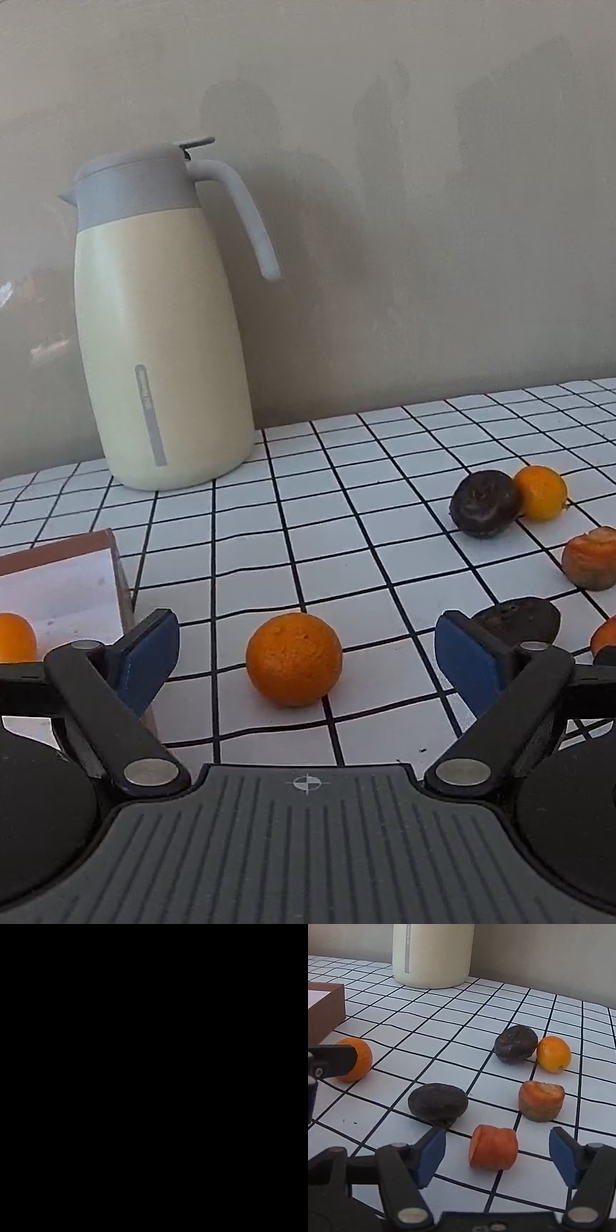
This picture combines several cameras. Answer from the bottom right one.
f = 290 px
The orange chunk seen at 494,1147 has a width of 3.0 centimetres.
